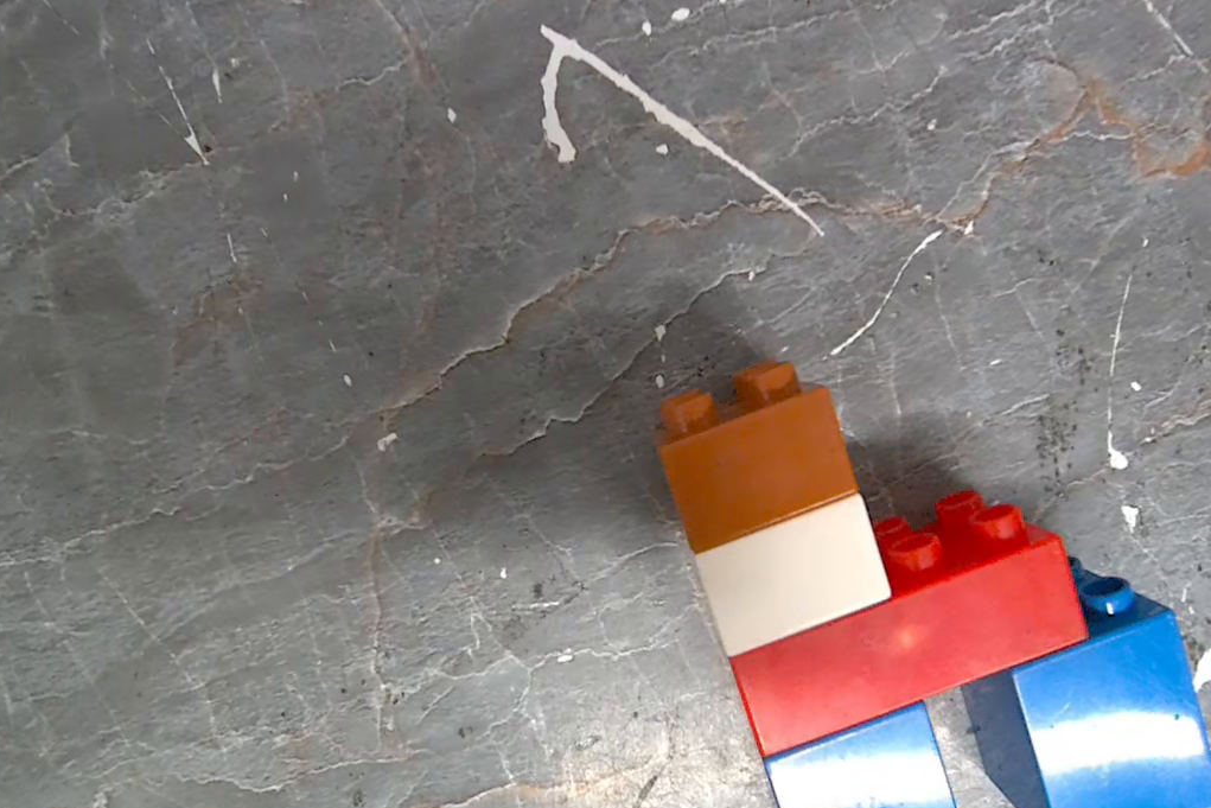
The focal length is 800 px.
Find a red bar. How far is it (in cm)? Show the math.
Pixel: (982, 609)
Endpoints: (734, 672), (1064, 550)
Size in pixels = √((1064 - 734)² + (672 - 550)²) = 352 px
Actual size ≈ 6.2 cm
Distance from the camera = focal length · actual size / size in pixels = 800 · 6.2 / 352 = 14.1 cm
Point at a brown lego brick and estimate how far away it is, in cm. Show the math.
Pixel: (753, 456)
Endpoints: (667, 481), (838, 419)
Size in pixels = √((838 - 667)² + (481 - 419)²) = 182 px
Actual size ≈ 3.1 cm
Distance from the camera = focal length · actual size / size in pixels = 800 · 3.1 / 182 = 13.6 cm
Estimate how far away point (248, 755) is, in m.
0.18
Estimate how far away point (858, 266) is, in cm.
16.7
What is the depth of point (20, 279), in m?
0.17
